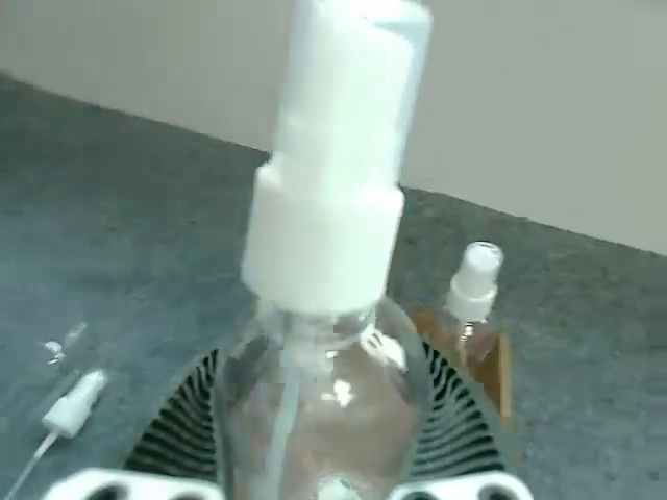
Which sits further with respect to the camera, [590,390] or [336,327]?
[590,390]

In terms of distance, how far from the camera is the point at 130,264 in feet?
1.314

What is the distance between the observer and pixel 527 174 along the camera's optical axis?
417 mm

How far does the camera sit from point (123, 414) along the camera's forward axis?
12.35 inches

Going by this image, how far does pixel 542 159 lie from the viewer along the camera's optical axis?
1.324 feet

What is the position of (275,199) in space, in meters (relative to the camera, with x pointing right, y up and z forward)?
(-0.011, 0.008, 0.072)

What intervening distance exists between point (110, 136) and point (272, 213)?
52.8cm

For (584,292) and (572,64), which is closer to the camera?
(572,64)

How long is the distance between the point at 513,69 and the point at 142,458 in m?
0.374

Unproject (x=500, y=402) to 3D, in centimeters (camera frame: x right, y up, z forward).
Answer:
(9.2, -9.1, 28.2)

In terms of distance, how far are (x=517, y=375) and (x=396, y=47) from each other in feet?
1.038

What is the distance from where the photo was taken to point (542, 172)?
41.1 cm

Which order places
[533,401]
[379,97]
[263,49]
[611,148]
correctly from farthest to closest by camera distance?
[263,49], [611,148], [533,401], [379,97]

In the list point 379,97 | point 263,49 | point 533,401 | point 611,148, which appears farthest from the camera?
point 263,49

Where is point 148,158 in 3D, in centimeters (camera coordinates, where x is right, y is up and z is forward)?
(-20.8, 9.7, 49.7)

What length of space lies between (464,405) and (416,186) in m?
0.394

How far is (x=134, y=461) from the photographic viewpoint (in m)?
0.075

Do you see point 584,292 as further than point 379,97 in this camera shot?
Yes

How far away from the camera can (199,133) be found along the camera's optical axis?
1.734 feet

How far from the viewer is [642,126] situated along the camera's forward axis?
0.358 m

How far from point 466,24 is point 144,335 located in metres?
0.337

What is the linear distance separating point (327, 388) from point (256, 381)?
0.045ft

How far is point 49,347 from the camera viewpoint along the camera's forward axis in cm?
34.6
